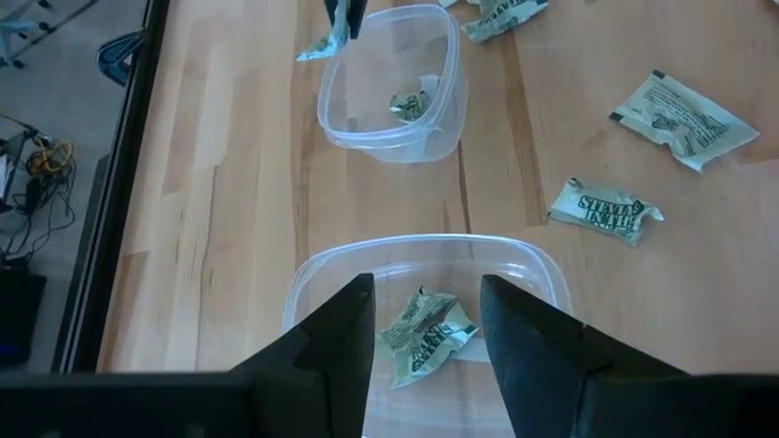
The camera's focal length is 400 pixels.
In this image, the larger container @ column 447, row 405 sits on the gripper's right.
In this image, the flatter packet @ column 666, row 111 sits on the gripper's right.
To line up on the flatter packet @ column 666, row 111, the camera view shows the gripper should go up.
Only counting the approach direction, the larger container @ column 447, row 405 is forward of the fingertip plane by 2.7 inches.
According to the wrist camera, the larger container @ column 447, row 405 sits relative to the claw's center line at 4.3 inches down.
